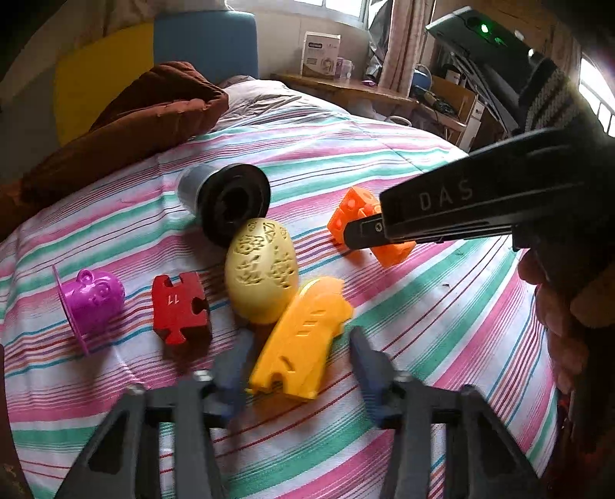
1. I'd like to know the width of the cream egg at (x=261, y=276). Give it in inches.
1.6 inches
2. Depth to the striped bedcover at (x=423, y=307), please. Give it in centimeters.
14.6 centimeters
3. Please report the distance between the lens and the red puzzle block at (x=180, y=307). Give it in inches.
4.4 inches
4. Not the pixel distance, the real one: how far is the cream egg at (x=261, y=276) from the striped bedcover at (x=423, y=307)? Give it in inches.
4.3 inches
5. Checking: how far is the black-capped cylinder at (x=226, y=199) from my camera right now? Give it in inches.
5.4 inches
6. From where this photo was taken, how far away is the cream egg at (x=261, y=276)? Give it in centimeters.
11.7 centimeters
